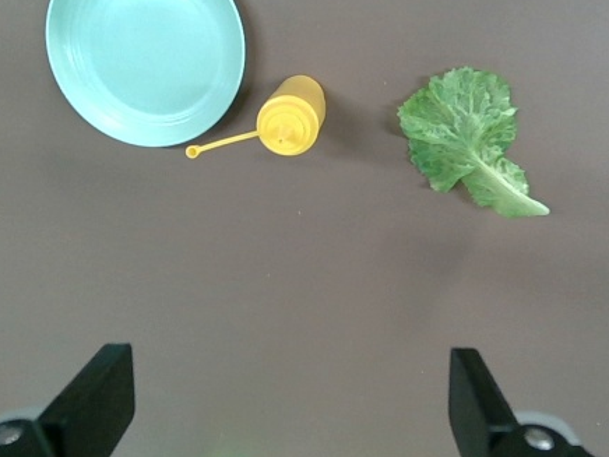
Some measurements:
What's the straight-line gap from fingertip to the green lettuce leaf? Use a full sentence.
From the fingertips, the distance to the green lettuce leaf comes to 0.401 meters.
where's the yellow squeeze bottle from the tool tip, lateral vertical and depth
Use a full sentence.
The gripper-frame move from the fingertips to the yellow squeeze bottle is 0.016 meters left, 0.067 meters up and 0.253 meters forward.
